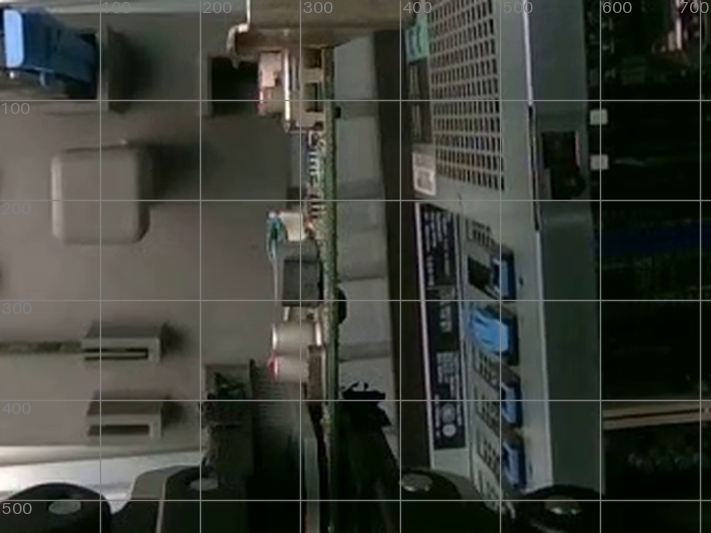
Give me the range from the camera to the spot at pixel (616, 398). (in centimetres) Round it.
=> approximately 42 cm
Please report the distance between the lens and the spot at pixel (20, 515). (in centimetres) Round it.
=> approximately 10 cm
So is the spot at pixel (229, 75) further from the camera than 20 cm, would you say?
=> yes
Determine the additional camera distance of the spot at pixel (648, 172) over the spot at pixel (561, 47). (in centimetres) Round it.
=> approximately 17 cm
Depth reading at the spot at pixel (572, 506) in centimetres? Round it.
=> approximately 11 cm
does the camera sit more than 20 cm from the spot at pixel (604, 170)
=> yes
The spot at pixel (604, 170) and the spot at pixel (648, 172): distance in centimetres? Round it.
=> approximately 2 cm
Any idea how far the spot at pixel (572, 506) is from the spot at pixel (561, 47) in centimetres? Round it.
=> approximately 16 cm
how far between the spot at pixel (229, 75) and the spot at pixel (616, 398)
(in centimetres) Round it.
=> approximately 24 cm
